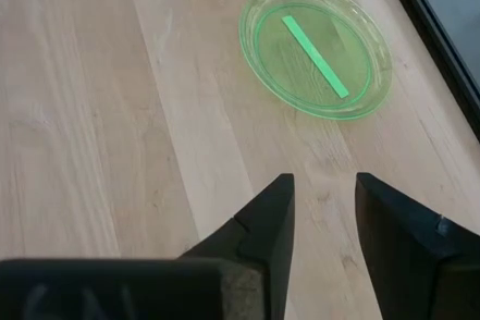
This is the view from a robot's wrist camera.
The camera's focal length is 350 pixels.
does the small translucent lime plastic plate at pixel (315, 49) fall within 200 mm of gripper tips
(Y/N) N.
